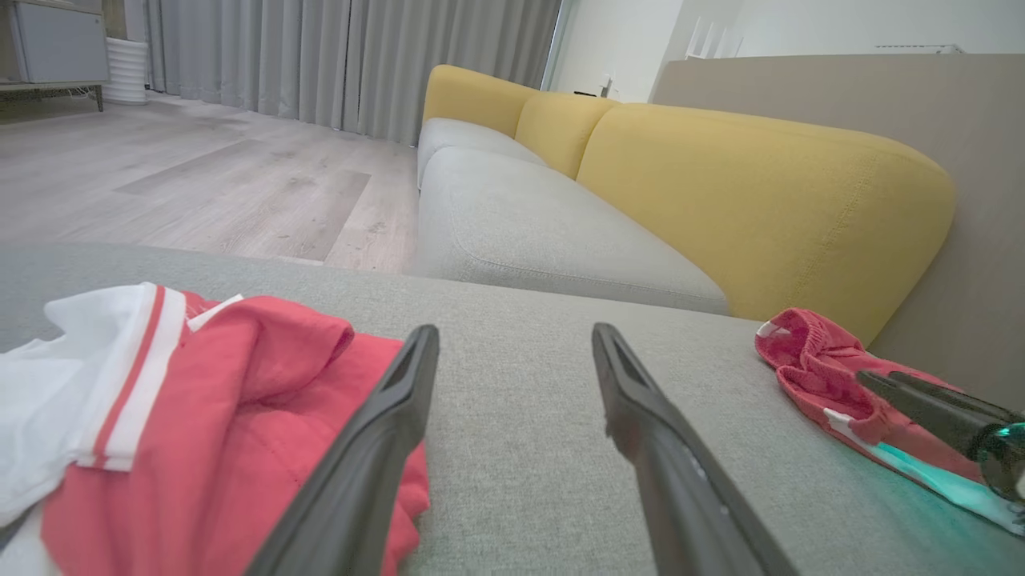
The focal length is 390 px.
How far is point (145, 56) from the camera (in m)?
2.187
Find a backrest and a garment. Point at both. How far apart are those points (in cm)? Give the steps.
Backrest: pixel (802, 206), depth ~ 68.8 cm
Garment: pixel (817, 357), depth ~ 33.5 cm
Difference in the image plane ~ 33.8 cm
Depth difference = 68.8 - 33.5 = 35.3 cm
Distance = sqrt(difference in the image plane**2 + depth difference**2) = sqrt(33.8**2 + 35.3**2) = 48.9 cm
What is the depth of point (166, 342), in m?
0.169
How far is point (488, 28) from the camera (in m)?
3.045
